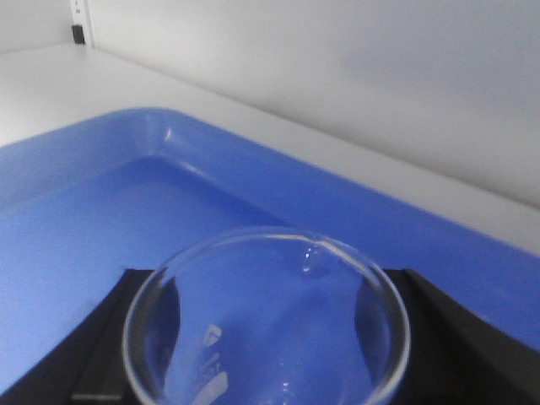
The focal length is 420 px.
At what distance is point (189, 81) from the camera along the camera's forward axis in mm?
452

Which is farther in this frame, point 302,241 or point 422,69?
point 422,69

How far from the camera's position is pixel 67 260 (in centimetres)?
21.2

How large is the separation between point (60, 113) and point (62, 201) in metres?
0.16

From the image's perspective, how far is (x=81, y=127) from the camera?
26.0 cm

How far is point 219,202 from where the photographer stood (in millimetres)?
261

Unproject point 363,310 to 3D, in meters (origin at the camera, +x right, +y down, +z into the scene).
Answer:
(0.023, 0.030, 0.103)

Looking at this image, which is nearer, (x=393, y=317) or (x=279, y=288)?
(x=393, y=317)

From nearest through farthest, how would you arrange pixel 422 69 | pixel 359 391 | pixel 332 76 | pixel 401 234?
pixel 359 391, pixel 401 234, pixel 422 69, pixel 332 76

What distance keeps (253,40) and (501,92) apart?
0.675 ft

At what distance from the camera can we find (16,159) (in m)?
0.24

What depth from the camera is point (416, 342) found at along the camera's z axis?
8.3 centimetres

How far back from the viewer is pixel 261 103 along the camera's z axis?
40.0 cm

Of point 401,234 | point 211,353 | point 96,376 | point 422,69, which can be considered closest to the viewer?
point 96,376

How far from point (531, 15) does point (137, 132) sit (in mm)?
255

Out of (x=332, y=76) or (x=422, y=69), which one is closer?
(x=422, y=69)

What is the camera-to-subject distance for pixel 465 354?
75 mm

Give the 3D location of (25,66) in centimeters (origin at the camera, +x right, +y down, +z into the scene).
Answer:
(-27.9, -14.1, 48.3)

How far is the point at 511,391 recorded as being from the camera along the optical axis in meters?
0.06

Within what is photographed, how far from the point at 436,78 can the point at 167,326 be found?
265 millimetres

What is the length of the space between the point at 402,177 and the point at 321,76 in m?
0.11

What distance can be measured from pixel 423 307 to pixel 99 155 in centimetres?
23.6

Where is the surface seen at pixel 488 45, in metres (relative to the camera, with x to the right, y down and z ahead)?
(0.138, -0.091, 0.266)
